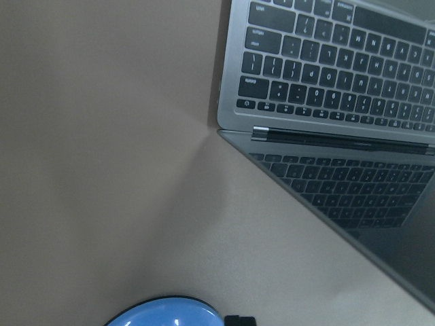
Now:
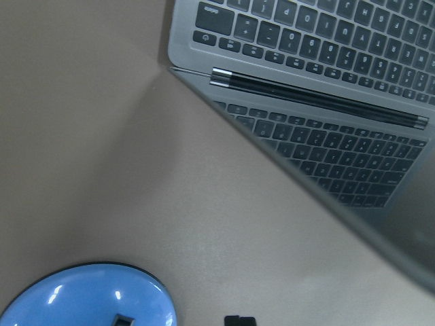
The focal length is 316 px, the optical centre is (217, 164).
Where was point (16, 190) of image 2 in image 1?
[98, 243]
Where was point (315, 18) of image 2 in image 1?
[335, 76]
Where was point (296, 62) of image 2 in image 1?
[321, 113]
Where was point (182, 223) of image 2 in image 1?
[231, 257]
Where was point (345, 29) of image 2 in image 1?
[361, 81]
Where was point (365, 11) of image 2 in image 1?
[377, 64]
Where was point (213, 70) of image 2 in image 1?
[253, 128]
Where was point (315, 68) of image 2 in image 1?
[338, 116]
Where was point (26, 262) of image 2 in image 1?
[106, 302]
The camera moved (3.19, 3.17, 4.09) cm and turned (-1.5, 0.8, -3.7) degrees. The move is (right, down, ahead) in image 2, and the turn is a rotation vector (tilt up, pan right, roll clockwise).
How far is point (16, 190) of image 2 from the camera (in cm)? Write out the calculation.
Match in image 1: (98, 243)
Lens distortion: small
Without the rotation = (98, 243) rotated by (1.5, -0.8, 3.7) degrees = (89, 227)
Parallax in x = 89 − 16 = 73 px
Pixels from centre = 89 − 217 = -128 px
Depth = (focal length × move right − pixels from centre × move ahead) / parallax = (316 × 3.19 − (-128) × 4.09) / 73 = (1008.04 − (-523.52)) / 73 = 1531.56 / 73 = 21.0 cm
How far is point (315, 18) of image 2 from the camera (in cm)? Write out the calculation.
Match in image 1: (335, 76)
Lens distortion: small
Without the rotation = (335, 76) rotated by (1.5, -0.8, 3.7) degrees = (337, 75)
Parallax in y = 75 − 18 = 57 px
Pixels from centre = 75 − 164 = -89 px
Depth = (focal length × move down − pixels from centre × move ahead) / parallax = (316 × 3.17 − (-89) × 4.09) / 57 = (1001.72 − (-364.01)) / 57 = 1365.73 / 57 = 24.0 cm
